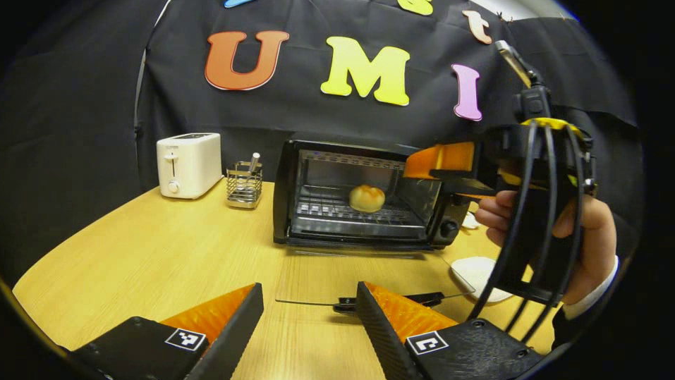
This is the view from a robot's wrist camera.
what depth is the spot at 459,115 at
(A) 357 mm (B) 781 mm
(B) 781 mm
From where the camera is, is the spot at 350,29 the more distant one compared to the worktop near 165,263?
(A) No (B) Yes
(B) Yes
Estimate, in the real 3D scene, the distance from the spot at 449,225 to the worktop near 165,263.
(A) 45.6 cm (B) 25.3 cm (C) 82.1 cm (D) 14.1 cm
(A) 45.6 cm
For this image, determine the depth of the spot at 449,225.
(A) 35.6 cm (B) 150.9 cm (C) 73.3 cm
(A) 35.6 cm
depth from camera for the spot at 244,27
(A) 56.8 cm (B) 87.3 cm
(A) 56.8 cm
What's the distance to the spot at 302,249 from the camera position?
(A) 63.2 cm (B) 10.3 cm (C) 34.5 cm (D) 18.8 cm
(C) 34.5 cm
